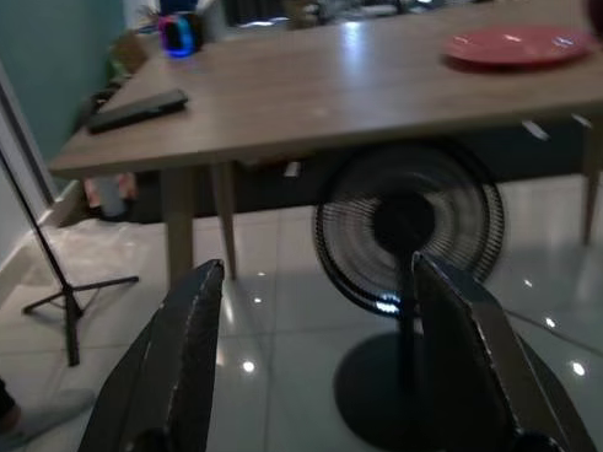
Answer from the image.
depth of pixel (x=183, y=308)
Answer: 8.5 centimeters
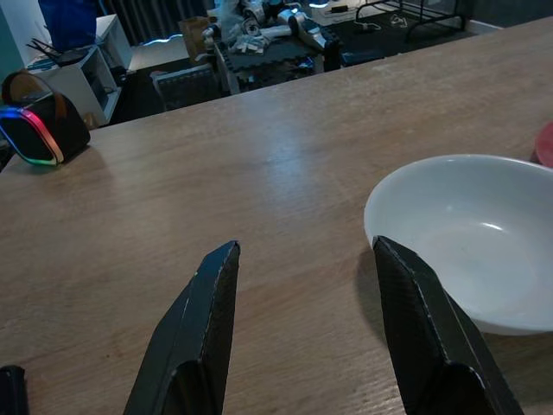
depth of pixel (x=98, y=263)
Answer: 30.4 centimeters
